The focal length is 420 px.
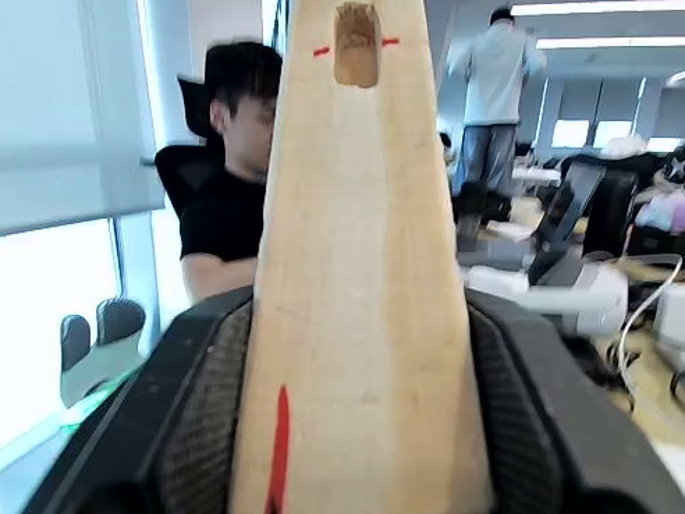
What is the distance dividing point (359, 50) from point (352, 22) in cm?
1.0

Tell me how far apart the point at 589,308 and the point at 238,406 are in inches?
22.68

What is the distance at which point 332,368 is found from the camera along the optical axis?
0.240ft

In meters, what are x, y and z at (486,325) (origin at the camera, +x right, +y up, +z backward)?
(0.026, -0.012, -0.073)

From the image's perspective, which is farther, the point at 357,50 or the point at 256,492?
the point at 357,50

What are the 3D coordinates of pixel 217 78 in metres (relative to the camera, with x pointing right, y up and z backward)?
(-0.252, 0.361, -0.904)

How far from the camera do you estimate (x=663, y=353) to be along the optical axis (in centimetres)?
55.8

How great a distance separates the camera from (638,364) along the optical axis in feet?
1.873

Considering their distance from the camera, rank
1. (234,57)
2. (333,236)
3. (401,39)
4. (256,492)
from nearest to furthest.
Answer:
(256,492)
(333,236)
(401,39)
(234,57)

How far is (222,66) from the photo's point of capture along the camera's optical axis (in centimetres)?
89.8

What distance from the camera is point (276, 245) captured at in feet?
0.283

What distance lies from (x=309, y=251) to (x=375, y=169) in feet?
0.080

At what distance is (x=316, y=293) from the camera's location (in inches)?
3.17

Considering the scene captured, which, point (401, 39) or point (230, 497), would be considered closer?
point (230, 497)

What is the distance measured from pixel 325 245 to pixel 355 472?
4.2cm

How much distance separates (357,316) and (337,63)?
69 millimetres

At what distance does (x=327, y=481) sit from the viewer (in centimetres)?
6.4

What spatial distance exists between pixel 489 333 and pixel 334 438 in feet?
0.104

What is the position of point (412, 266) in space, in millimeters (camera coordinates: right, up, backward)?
(14, -2, -82)

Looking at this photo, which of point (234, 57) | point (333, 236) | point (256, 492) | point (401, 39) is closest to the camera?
point (256, 492)

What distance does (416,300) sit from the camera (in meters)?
0.078

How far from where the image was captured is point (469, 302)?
0.270 ft

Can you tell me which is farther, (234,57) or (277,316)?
(234,57)
